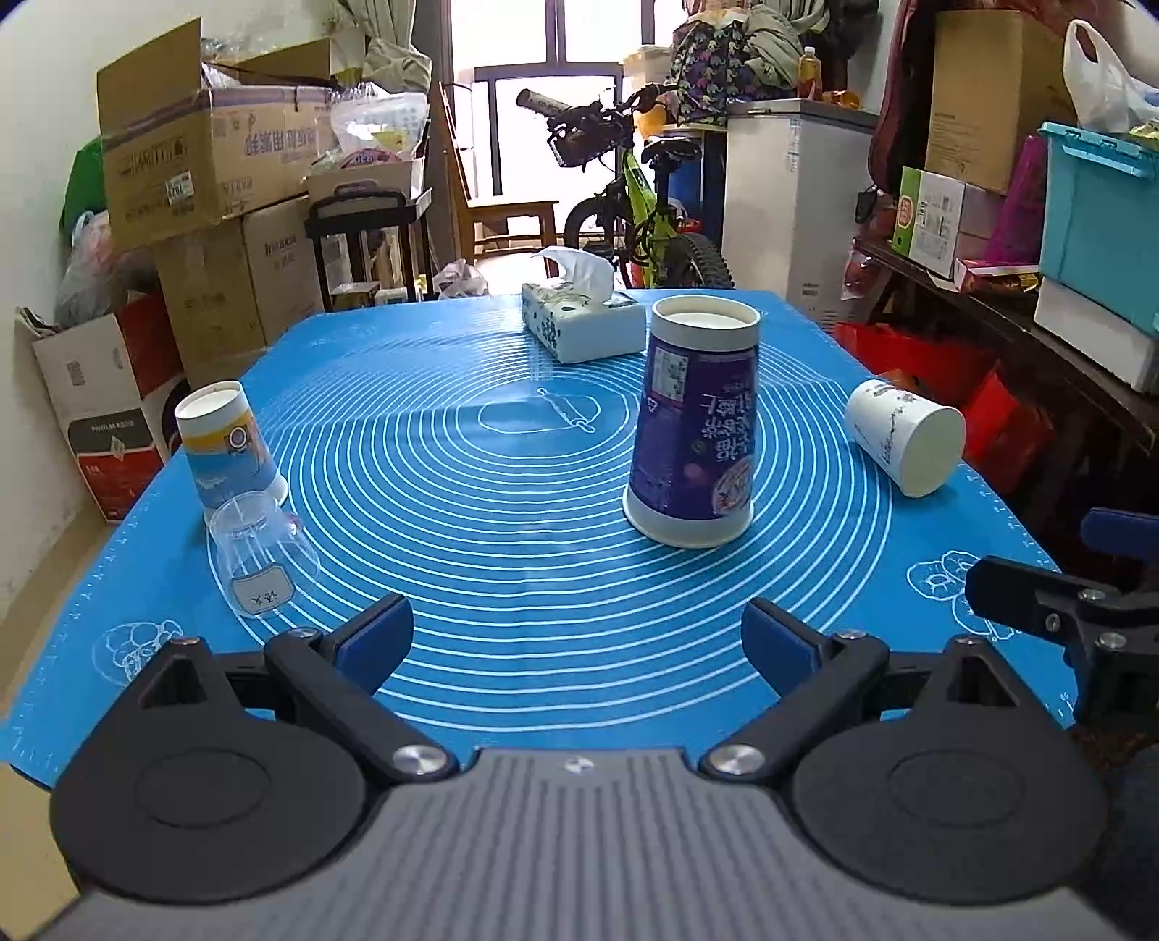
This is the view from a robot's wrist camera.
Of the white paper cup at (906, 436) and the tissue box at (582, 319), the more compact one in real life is the white paper cup.
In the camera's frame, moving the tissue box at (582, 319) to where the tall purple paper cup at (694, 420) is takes 2.1 inches to the right, 4.4 inches down and 8.5 inches back.
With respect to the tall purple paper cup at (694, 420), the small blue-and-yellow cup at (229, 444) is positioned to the left in the frame.
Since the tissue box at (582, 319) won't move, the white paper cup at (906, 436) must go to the left in the image to meet it.
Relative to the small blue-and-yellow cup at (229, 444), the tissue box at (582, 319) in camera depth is farther.
